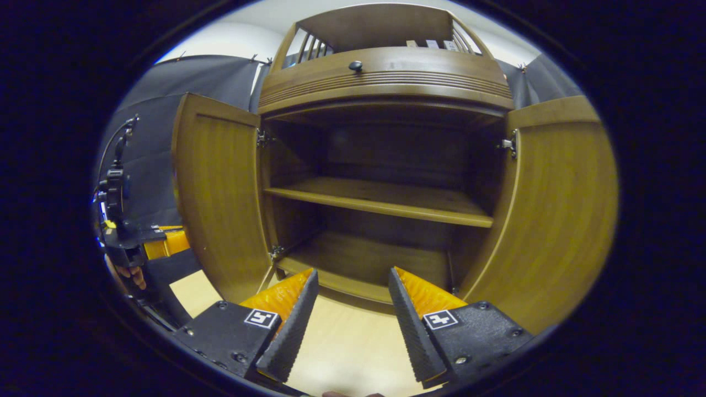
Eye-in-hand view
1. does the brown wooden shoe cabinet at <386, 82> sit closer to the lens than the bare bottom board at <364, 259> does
Yes
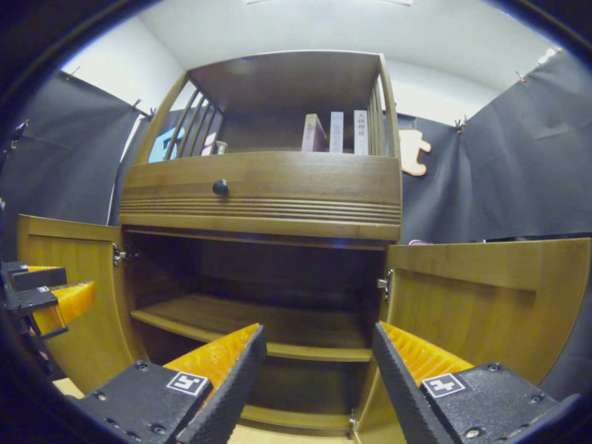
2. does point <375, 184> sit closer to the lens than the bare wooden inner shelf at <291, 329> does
Yes
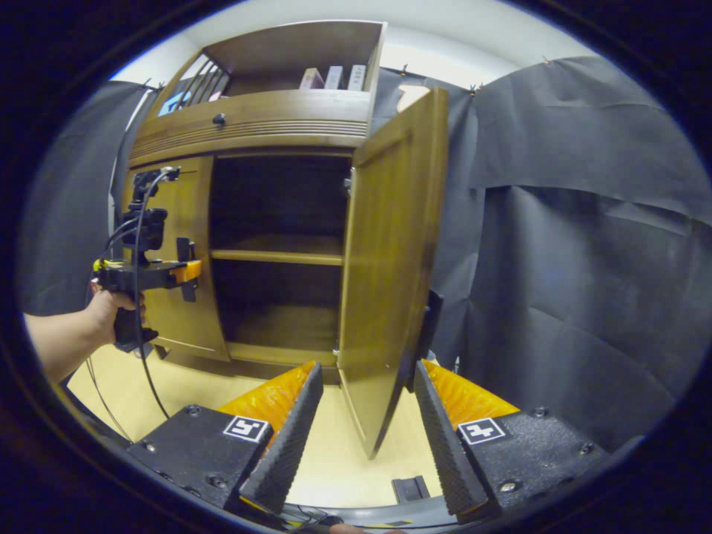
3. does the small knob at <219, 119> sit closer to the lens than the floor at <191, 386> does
Yes
